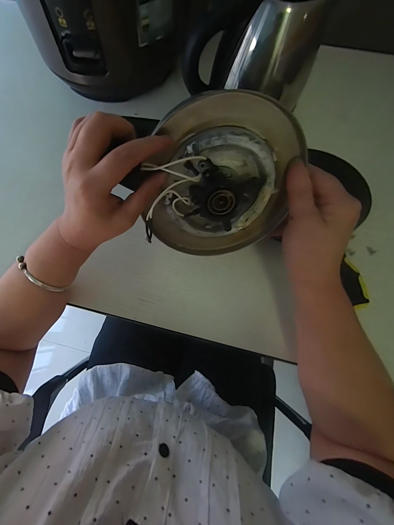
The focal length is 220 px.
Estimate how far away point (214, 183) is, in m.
0.196
